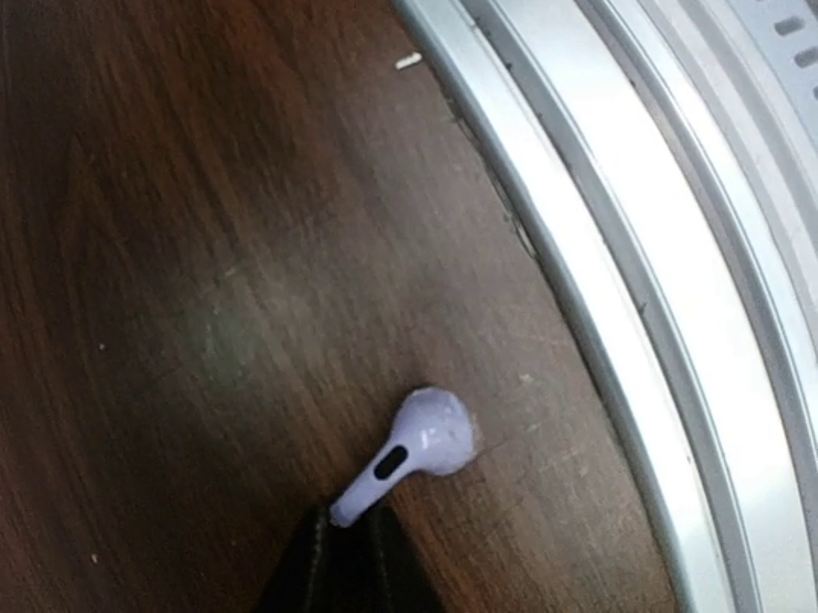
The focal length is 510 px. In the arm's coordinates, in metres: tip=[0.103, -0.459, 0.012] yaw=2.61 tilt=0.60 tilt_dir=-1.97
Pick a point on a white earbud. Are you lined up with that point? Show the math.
White earbud: at (431, 438)
Where the gripper would land if it went straight down: (350, 528)
Offset right in the picture ≈ 0.016 m
Offset up in the picture ≈ 0.021 m
Picture right, in the arm's axes = (cos(yaw), sin(yaw)) = (cos(2.61), sin(2.61)) = (-0.862, 0.507)
Picture up, in the arm's axes = (-sin(yaw), cos(yaw)) = (-0.507, -0.862)
Move = offset right × picture right + offset up × picture up = 0.016 × (-0.862, 0.507) + 0.021 × (-0.507, -0.862) = (-0.024, -0.010) m
Goal = tip + move = (0.103, -0.459) + (-0.024, -0.010) = (0.079, -0.469) m
Length of the move = √((-0.024)² + (-0.010)²) = 0.026 m
Lined up (within 0.02 m)? 0.026 ≥ 0.02, so no
